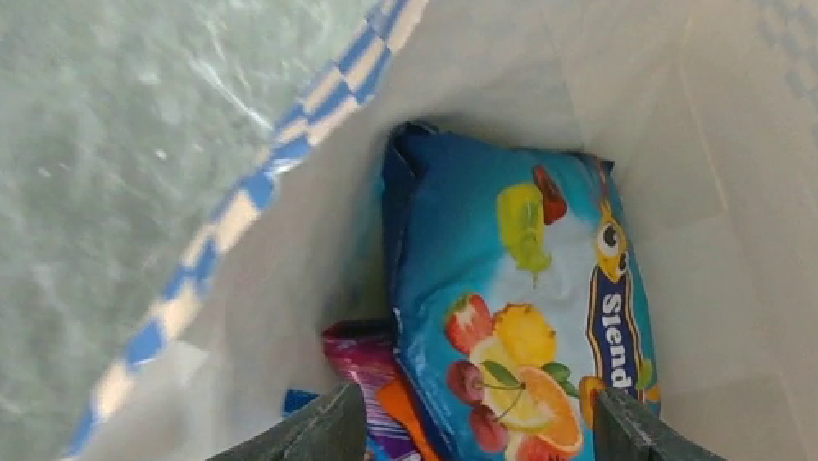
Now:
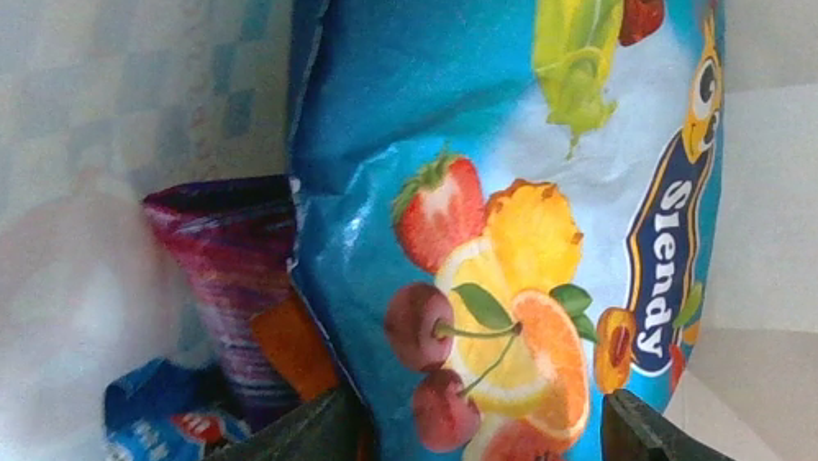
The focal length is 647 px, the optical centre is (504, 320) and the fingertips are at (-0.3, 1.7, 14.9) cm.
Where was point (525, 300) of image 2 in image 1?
[525, 371]
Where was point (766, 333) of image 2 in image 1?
[709, 390]
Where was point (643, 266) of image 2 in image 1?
[601, 349]
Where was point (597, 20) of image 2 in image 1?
[530, 215]
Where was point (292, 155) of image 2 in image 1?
[391, 301]
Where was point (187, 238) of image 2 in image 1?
[342, 351]
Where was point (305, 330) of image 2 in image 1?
[405, 393]
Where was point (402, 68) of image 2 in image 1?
[436, 252]
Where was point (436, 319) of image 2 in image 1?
[473, 378]
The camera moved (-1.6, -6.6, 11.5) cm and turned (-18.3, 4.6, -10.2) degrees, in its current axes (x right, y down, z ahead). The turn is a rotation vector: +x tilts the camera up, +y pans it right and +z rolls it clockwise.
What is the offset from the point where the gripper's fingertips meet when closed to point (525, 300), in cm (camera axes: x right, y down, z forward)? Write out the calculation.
Same point in image 1: (525, 371)
Lens distortion: small
With the camera's turn undone = (525, 371) rotated by (18.3, -4.6, 10.2) degrees = (482, 160)
Disparity in y = 160 - 300 = -140 px
Pixels from centre = 160 - 320 = -160 px
Depth = (focal length × move down - pixels from centre × move ahead) / disparity = (647 × (-6.6) - (-160) × 11.5) / (-140) = (-4270.2 - (-1840)) / (-140) = -2430.2 / (-140) = 17.4 cm
Right of the camera = (x - centre x) × depth / focal length = (525 - 504) × 17.4 / 647 = 0.6 cm
Down from the camera = (y - centre y) × depth / focal length = (300 - 320) × 17.4 / 647 = -0.5 cm
From the fingertips = (right, down, depth) - fingertips = (0.6, -0.5, 17.4) - (-0.3, 1.7, 14.9) = (0.9, -2.2, 2.5) cm
Between the fingers? no
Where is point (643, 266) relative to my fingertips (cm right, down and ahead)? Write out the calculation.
Same point in image 1: (601, 349)
Lens distortion: small
With the camera's turn undone = (601, 349) rotated by (18.3, -4.6, 10.2) degrees = (563, 152)
Disparity in y = 152 - 266 = -114 px
Pixels from centre = 152 - 320 = -168 px
Depth = (focal length × move down - pixels from centre × move ahead) / disparity = (647 × (-6.6) - (-168) × 11.5) / (-114) = (-4270.2 - (-1932)) / (-114) = -2338.2 / (-114) = 20.5 cm
Right of the camera = (x - centre x) × depth / focal length = (643 - 504) × 20.5 / 647 = 4.4 cm
Down from the camera = (y - centre y) × depth / focal length = (266 - 320) × 20.5 / 647 = -1.7 cm
From the fingertips = (right, down, depth) - fingertips = (4.4, -1.7, 20.5) - (-0.3, 1.7, 14.9) = (4.7, -3.4, 5.6) cm
Between the fingers? no
